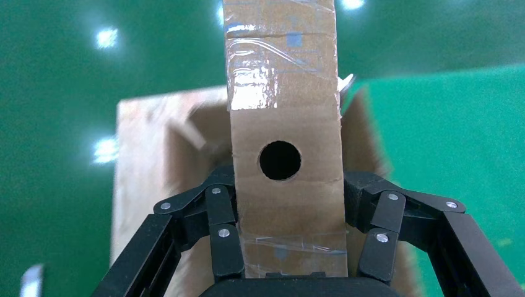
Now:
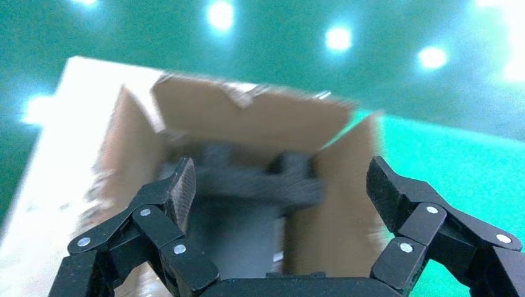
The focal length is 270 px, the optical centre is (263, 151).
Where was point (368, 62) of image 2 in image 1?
[377, 21]
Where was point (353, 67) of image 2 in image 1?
[362, 31]
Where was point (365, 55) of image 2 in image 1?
[372, 15]
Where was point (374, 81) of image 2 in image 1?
[386, 38]
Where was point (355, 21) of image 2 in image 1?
out of view
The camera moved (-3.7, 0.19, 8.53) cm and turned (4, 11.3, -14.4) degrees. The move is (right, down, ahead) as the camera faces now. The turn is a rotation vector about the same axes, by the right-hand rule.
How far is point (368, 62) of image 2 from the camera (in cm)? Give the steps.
In image 1: (377, 21)
Lens distortion: small
Without the rotation = (377, 21) rotated by (-4, -11.3, 14.4) degrees = (340, 74)
Parallax in x = 340 - 368 = -28 px
Pixels from centre = 340 - 263 = 77 px
Depth = (focal length * move right - pixels from centre * move ahead) / parallax = (270 * (-3.7) - 77 * 8.53) / (-28) = (-999 - 656.81) / (-28) = -1655.81 / (-28) = 59.1 cm
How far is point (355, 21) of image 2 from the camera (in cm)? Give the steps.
In image 1: out of view, so can't triangulate
Depth ~ 61.1 cm
